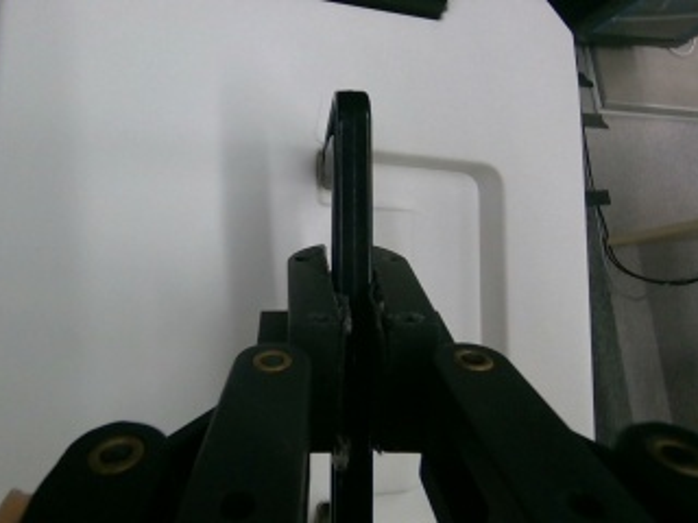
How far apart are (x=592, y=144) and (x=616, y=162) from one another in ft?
0.362

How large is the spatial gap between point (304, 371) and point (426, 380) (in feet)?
0.070

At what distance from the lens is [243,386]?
2.52 inches

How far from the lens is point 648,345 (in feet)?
4.887

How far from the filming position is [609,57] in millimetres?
1594

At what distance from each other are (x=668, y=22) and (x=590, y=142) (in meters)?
0.412

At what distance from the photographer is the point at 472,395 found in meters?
0.065

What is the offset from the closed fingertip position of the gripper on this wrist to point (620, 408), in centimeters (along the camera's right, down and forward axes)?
(75.7, 40.6, 128.4)

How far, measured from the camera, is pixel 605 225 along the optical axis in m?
1.485

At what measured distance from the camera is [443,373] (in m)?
0.070

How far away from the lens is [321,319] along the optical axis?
77 millimetres

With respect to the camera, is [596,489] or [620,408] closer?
[596,489]

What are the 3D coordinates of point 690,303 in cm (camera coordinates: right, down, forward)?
(108.0, 13.6, 160.8)

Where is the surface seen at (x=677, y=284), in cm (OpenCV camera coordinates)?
(102.8, 7.2, 158.9)

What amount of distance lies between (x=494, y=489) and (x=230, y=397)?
1.32 inches

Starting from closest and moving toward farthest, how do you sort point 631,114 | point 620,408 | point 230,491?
1. point 230,491
2. point 620,408
3. point 631,114

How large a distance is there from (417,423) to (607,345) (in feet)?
4.999

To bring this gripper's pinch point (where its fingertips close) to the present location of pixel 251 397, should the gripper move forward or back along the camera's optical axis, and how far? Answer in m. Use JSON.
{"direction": "back", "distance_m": 0.051}

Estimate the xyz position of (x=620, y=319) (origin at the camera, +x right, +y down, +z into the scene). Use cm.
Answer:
(78.3, 16.8, 145.0)

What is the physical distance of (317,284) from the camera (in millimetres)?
90

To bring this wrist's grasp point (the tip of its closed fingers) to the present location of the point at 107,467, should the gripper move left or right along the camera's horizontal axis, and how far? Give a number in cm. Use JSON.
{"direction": "left", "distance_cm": 2.6}

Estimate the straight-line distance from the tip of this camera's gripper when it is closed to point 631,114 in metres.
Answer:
1.832

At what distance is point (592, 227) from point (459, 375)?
61.23 inches

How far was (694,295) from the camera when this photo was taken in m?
1.627

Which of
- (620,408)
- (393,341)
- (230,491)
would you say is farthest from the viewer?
(620,408)

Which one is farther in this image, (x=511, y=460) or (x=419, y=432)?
(x=419, y=432)

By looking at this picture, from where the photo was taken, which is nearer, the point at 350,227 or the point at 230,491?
the point at 230,491
